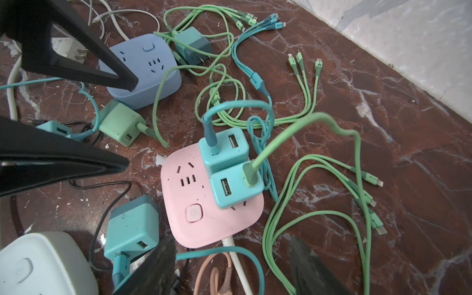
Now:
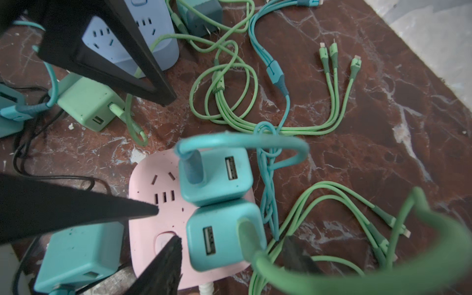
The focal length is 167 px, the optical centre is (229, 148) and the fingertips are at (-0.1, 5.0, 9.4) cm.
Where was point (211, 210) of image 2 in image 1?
[224, 169]
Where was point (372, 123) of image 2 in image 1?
[339, 106]
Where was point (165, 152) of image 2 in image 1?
[183, 149]
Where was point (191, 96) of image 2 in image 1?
[196, 109]
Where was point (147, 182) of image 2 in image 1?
[174, 171]
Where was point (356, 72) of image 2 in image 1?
[319, 70]
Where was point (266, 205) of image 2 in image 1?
[264, 176]
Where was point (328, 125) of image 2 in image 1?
[304, 113]
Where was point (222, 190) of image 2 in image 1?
[229, 155]
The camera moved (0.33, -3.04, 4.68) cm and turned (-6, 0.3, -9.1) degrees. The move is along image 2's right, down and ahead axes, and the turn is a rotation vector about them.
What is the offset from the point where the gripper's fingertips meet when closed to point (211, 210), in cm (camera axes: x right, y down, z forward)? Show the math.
In image 1: (224, 169)
Lens distortion: small
Without the rotation = (224, 169) rotated by (6, -0.3, 9.1) degrees = (221, 150)
Shift in y = 150 - 210 = -60 px
Pixels from centre = 150 - 148 = 2 px
Depth = (focal length * move down - pixels from centre * move ahead) / shift = (167 * (-3.04) - 2 * 4.68) / (-60) = (-507.68 - 9.36) / (-60) = -517.04 / (-60) = 8.6 cm
Right of the camera: about -1.0 cm
Down from the camera: about 3.0 cm
From the fingertips = (right, down, depth) - fingertips = (-1.0, 3.0, 8.6) - (-0.1, 5.0, 9.4) = (-0.9, -2.0, -0.8) cm
Between the fingers? no
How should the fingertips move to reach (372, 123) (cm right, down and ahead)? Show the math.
In image 1: (339, 106)
Lens distortion: small
Without the rotation = (339, 106) rotated by (6, -0.3, 9.1) degrees = (347, 106)
Shift in x = 347 - 372 = -25 px
Pixels from centre = 347 - 229 = 118 px
Depth = (focal length * move right - pixels from centre * move ahead) / shift = (167 * 0.33 - 118 * 4.68) / (-25) = (55.11 - 552.24) / (-25) = -497.13 / (-25) = 19.9 cm
Right of the camera: about 17.0 cm
Down from the camera: about -2.8 cm
From the fingertips = (right, down, depth) - fingertips = (17.0, -2.8, 19.9) - (-0.1, 5.0, 9.4) = (17.1, -7.8, 10.5) cm
Between the fingers? no
